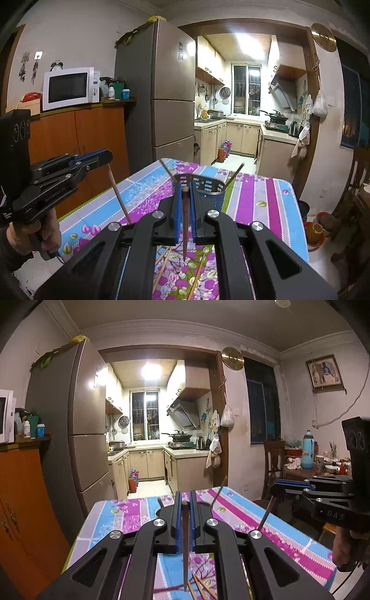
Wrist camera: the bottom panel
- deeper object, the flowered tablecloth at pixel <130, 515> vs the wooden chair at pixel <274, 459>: The wooden chair.
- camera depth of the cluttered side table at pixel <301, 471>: 3.1 feet.
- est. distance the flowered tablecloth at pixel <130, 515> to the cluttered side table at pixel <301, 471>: 4.3 feet.
